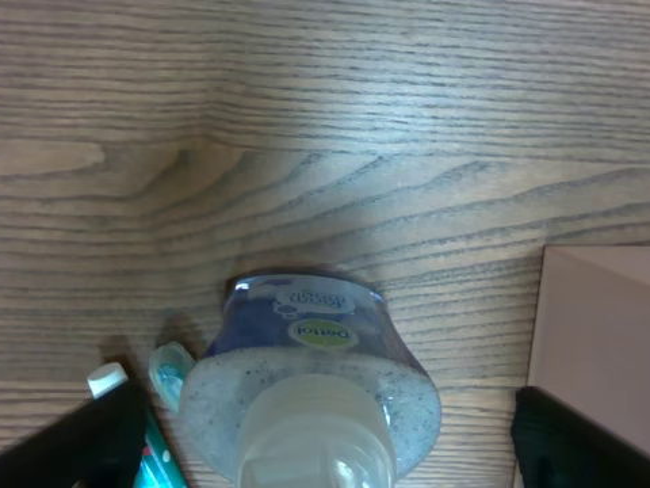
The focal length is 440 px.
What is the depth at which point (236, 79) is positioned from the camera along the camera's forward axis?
8.06 inches

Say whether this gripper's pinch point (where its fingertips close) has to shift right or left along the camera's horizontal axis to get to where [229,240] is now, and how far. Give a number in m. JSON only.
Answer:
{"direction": "left", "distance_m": 0.048}

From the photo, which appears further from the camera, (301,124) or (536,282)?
(536,282)

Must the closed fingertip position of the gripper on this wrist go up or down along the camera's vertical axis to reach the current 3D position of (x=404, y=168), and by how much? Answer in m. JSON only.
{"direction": "up", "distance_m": 0.071}

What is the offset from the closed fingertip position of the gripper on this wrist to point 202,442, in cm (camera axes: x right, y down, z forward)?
(-3.8, 2.6, 3.8)

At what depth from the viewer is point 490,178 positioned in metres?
0.221

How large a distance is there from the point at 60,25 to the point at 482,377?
273 mm

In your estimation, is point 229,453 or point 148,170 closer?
point 229,453

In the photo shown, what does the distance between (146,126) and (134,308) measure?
0.090 m

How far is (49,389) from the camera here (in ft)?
0.760

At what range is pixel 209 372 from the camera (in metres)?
0.129

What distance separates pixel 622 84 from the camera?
0.702ft

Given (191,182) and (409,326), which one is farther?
(409,326)

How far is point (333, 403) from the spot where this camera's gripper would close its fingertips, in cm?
2.2

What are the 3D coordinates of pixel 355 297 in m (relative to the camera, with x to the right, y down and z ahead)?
(0.014, 0.025, 0.202)

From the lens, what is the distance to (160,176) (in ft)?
0.696

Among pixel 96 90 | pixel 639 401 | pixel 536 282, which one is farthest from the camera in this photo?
pixel 536 282

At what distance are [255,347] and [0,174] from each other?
0.545ft

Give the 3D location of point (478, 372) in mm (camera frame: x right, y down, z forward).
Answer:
(86, 72, 243)

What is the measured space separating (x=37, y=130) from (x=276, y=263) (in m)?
0.127

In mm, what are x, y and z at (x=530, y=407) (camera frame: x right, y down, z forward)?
(41, 32, 86)

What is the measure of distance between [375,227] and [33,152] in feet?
0.546

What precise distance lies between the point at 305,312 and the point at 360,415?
0.056 m

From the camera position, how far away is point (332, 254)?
0.225 meters

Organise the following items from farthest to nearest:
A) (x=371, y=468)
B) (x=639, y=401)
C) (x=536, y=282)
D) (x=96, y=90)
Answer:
(x=536, y=282) → (x=96, y=90) → (x=639, y=401) → (x=371, y=468)

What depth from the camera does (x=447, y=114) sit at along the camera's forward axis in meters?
0.213

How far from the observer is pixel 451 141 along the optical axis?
0.707 ft
